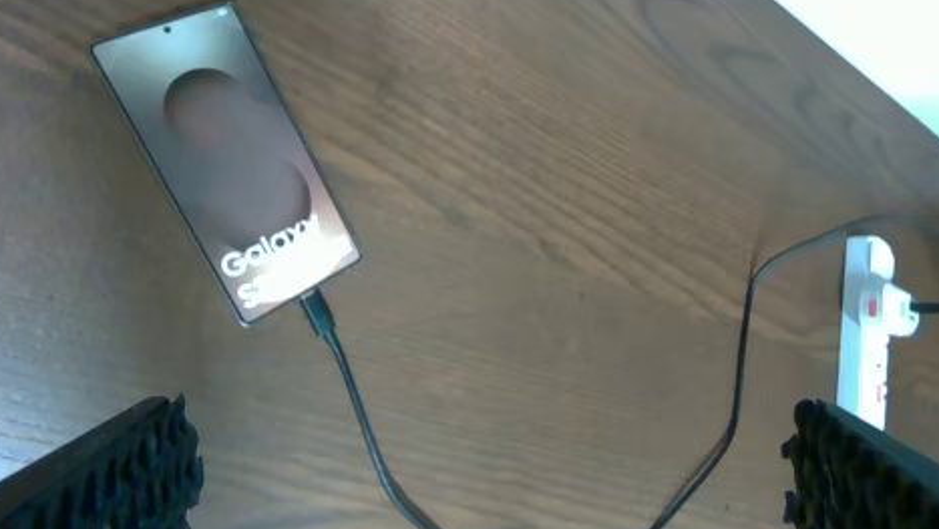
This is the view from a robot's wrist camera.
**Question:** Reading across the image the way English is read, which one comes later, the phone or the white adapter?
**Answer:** The white adapter.

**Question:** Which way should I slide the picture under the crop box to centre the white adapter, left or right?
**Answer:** Left.

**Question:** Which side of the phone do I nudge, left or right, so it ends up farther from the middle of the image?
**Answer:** Right.

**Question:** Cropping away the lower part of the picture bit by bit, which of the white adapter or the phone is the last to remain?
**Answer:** The phone.

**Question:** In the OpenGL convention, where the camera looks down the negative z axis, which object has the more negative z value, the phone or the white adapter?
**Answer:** The white adapter.

